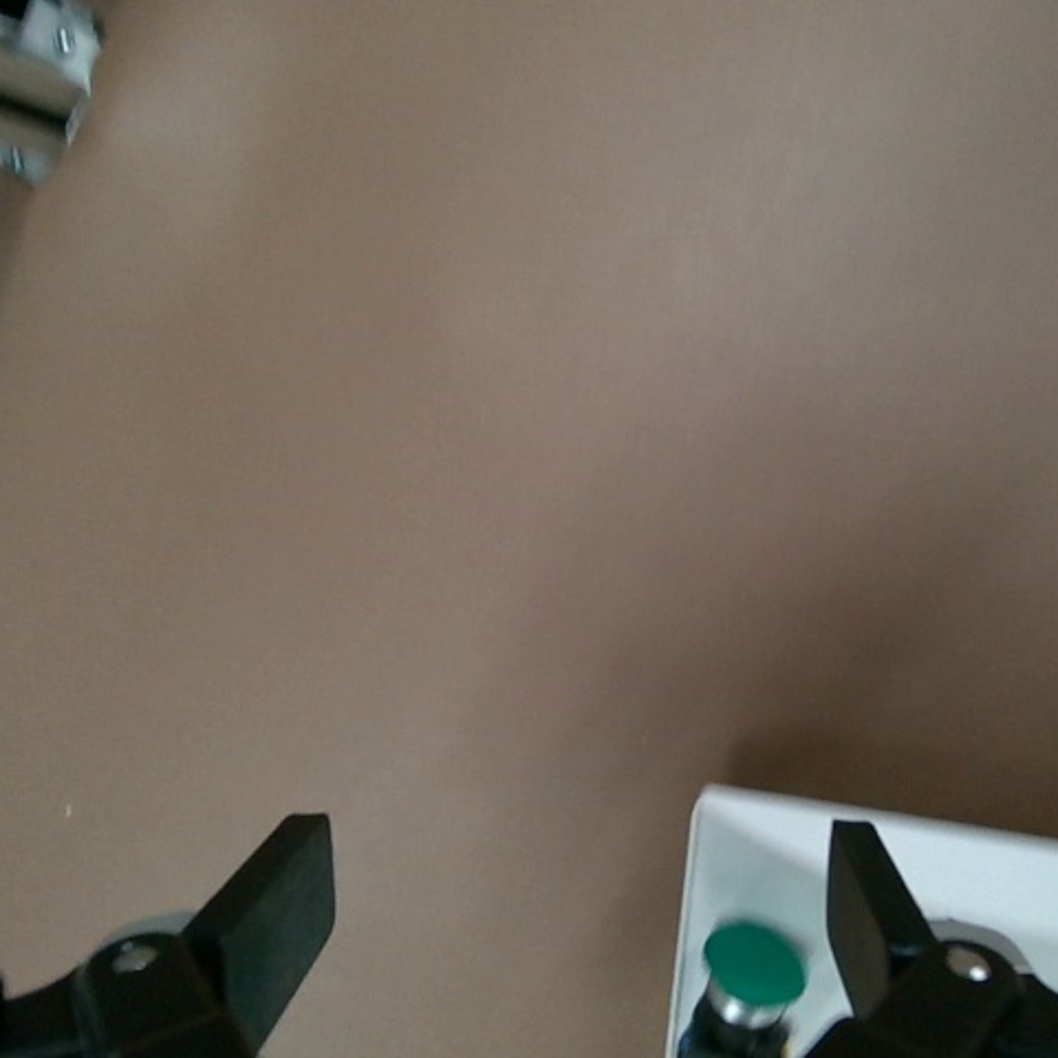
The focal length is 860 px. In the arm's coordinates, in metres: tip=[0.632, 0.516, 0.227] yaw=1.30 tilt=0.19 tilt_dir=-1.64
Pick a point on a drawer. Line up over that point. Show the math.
Drawer: pixel (992, 880)
Where the gripper would land: (711, 587)
Gap right in the picture ≈ 0.106 m
Gap up in the picture ≈ -0.080 m
Picture right, in the arm's axes = (cos(yaw), sin(yaw)) = (cos(1.30), sin(1.30)) = (0.267, 0.964)
Picture up, in the arm's axes = (-sin(yaw), cos(yaw)) = (-0.964, 0.267)
Move = gap right × picture right + gap up × picture up = 0.106 × (0.267, 0.964) + (-0.080) × (-0.964, 0.267) = (0.105, 0.081) m
Target = tip + move = (0.632, 0.516) + (0.105, 0.081) = (0.737, 0.597) m
Distance to move = √(0.105² + 0.081²) = 0.133 m
Lined up already (within 0.02 m)? 0.133 ≥ 0.02, so no
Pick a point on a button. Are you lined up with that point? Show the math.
Button: pixel (750, 966)
Where the gripper would land: (711, 587)
Gap right in the picture ≈ 0.024 m
Gap up in the picture ≈ -0.126 m
Picture right, in the arm's axes = (cos(yaw), sin(yaw)) = (cos(1.30), sin(1.30)) = (0.267, 0.964)
Picture up, in the arm's axes = (-sin(yaw), cos(yaw)) = (-0.964, 0.267)
Move = gap right × picture right + gap up × picture up = 0.024 × (0.267, 0.964) + (-0.126) × (-0.964, 0.267) = (0.128, -0.011) m
Target = tip + move = (0.632, 0.516) + (0.128, -0.011) = (0.760, 0.505) m
Distance to move = √(0.128² + (-0.011)²) = 0.128 m
Lined up (within 0.02 m)? 0.128 ≥ 0.02, so no
